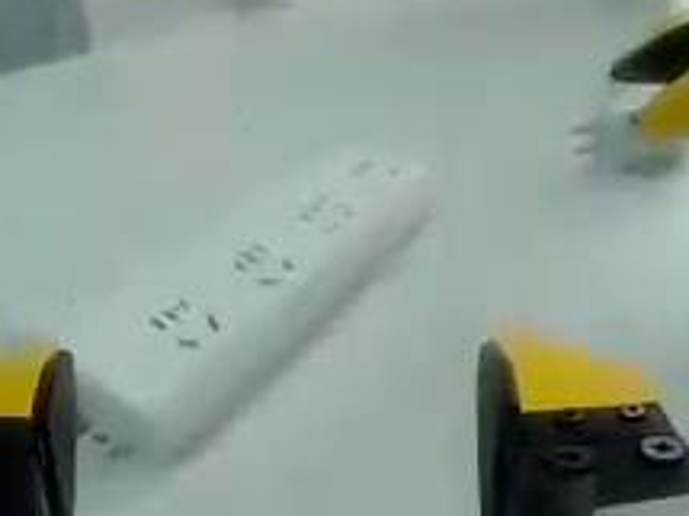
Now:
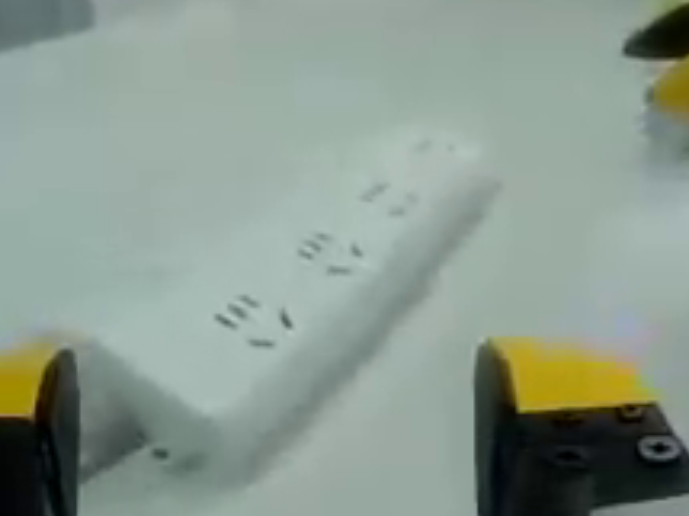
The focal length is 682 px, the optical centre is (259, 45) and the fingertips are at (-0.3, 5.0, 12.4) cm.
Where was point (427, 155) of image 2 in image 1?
[371, 176]
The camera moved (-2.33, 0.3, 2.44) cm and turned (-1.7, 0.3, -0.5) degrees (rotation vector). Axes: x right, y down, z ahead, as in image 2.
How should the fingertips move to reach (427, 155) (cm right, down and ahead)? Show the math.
Same point in image 1: (371, 176)
Lens distortion: small
With the camera's turn undone = (371, 176) rotated by (1.7, -0.3, 0.5) degrees = (366, 156)
Shift in x = 366 - 427 = -61 px
Pixels from centre = 366 - 259 = 107 px
Depth = (focal length * move right - pixels from centre * move ahead) / shift = (682 * (-2.33) - 107 * 2.44) / (-61) = (-1589.06 - 261.08) / (-61) = -1850.14 / (-61) = 30.3 cm
Right of the camera ≈ 7.7 cm
Down from the camera ≈ 5.1 cm
Offset = (right, down, depth) - fingertips = (7.7, 5.1, 30.3) - (-0.3, 5.0, 12.4) = (8.0, 0.1, 17.9) cm
Between the fingers? no
